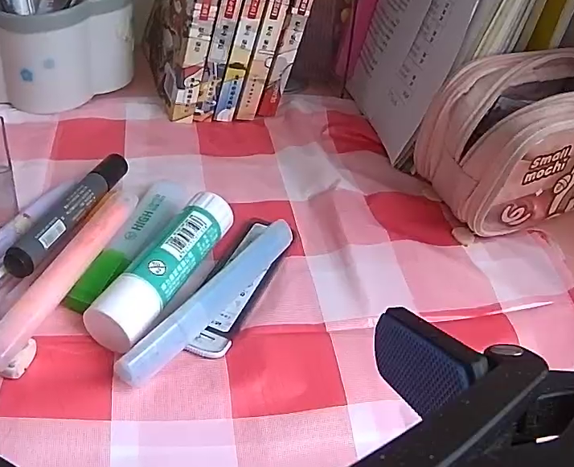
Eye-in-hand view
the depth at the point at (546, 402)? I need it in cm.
Approximately 8.6 centimeters.
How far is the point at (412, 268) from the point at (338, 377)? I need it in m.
Approximately 0.097 meters.
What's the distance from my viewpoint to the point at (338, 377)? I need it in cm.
Approximately 30.3 centimeters.
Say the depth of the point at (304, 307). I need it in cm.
Approximately 33.7 centimeters.
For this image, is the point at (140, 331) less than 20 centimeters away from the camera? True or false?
False.
